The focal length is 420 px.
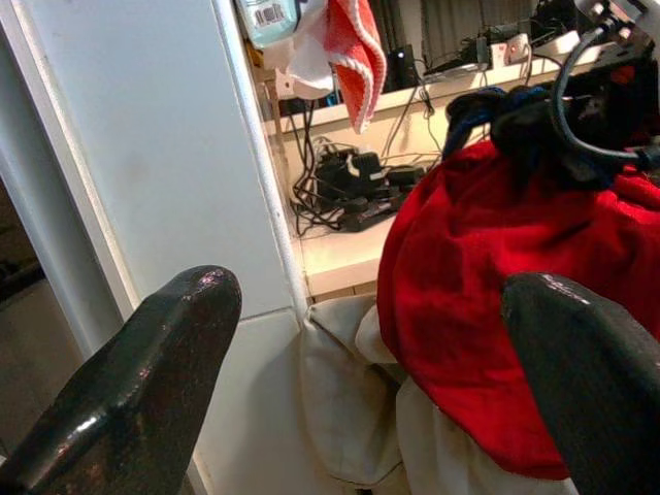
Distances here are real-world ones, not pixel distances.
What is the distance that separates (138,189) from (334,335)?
0.657 feet

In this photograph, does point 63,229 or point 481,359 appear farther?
point 63,229

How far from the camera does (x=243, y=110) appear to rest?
13.08 inches

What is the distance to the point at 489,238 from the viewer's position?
0.282 meters

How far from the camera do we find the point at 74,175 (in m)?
0.322

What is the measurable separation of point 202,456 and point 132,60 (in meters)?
0.365

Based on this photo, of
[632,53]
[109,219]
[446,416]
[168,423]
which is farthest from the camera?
[109,219]

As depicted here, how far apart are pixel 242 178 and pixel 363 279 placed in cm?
32.8

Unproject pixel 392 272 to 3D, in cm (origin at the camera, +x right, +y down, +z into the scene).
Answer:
(4.3, 1.8, 30.4)

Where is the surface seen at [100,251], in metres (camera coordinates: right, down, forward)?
(-0.190, 0.003, 0.342)

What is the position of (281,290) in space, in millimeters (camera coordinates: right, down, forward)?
(-47, 38, 377)

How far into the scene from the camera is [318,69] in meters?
0.447

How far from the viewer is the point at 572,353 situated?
0.075 metres

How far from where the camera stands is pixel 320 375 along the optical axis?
37.2 cm

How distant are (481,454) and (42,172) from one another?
1.248 ft

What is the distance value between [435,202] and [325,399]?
200 mm

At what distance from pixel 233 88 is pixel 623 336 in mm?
318

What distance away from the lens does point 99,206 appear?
0.337m

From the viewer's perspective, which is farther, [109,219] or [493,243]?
[109,219]

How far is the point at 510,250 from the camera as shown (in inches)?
11.00

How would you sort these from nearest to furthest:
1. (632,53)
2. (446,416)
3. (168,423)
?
(168,423) < (632,53) < (446,416)

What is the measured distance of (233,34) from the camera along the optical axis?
318 mm

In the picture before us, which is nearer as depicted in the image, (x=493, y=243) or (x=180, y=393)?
(x=180, y=393)
